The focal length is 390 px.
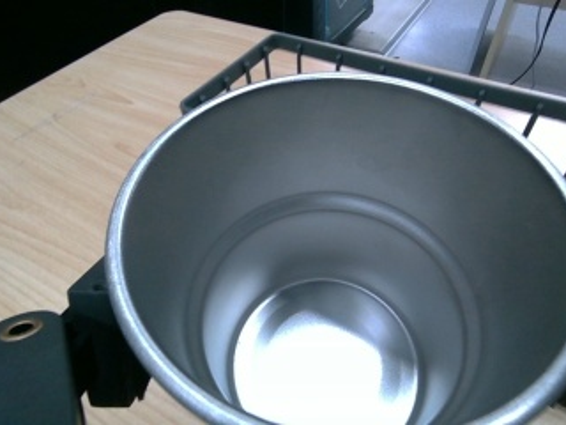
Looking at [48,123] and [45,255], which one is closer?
[45,255]

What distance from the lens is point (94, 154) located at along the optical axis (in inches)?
13.31

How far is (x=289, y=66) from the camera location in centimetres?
41.8

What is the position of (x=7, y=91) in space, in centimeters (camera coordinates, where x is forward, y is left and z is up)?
(84.4, 59.2, 26.2)

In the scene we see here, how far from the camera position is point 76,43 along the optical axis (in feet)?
3.123

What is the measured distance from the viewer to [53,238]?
28.0cm

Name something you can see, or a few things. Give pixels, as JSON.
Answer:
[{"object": "cup", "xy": [356, 257]}]

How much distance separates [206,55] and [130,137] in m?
0.153

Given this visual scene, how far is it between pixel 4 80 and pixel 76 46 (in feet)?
0.644

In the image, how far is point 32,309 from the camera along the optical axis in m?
0.243

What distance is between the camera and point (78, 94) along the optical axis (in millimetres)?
405

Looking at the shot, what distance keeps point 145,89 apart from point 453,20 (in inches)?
79.24

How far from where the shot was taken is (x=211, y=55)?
17.41 inches

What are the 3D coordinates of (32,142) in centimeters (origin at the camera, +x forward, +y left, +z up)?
(35.7, 22.8, 6.4)

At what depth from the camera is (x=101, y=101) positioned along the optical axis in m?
0.394

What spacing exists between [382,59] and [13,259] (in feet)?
0.900

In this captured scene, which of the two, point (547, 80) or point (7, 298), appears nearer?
point (7, 298)

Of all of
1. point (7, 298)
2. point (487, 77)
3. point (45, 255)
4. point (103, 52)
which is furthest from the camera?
point (487, 77)
